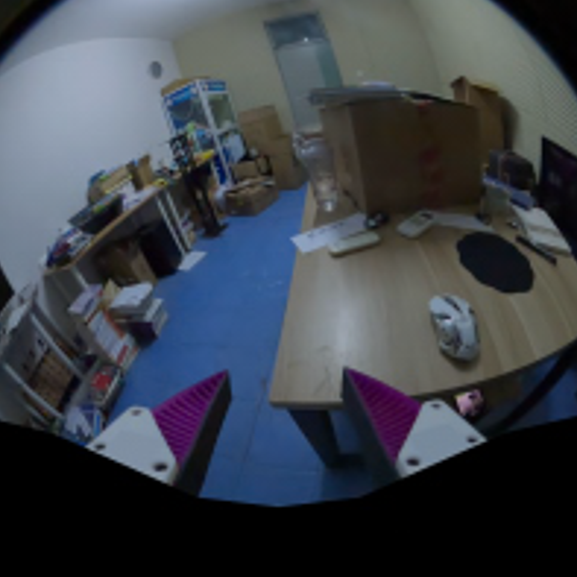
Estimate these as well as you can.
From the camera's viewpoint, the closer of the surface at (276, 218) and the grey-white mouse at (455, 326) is the grey-white mouse at (455, 326).
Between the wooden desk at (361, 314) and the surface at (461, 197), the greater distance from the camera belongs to the surface at (461, 197).
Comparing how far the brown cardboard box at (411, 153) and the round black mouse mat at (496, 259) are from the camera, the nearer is the round black mouse mat.
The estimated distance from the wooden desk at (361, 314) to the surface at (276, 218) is 2.288 m.
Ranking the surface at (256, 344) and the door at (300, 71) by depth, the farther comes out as the door at (300, 71).
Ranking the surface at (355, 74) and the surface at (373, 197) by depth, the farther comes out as the surface at (355, 74).
